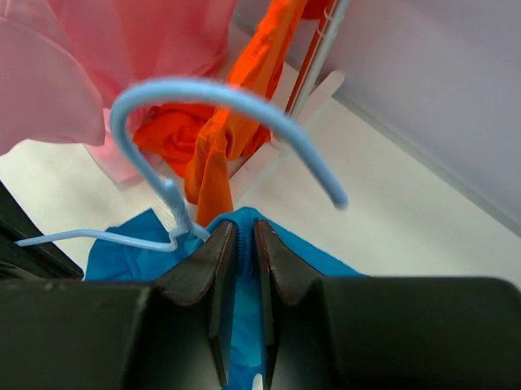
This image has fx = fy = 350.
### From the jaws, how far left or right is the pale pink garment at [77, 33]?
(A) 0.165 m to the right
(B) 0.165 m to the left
B

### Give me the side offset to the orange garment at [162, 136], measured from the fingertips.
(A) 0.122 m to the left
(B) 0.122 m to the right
A

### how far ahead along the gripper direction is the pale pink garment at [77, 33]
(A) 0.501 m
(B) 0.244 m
B

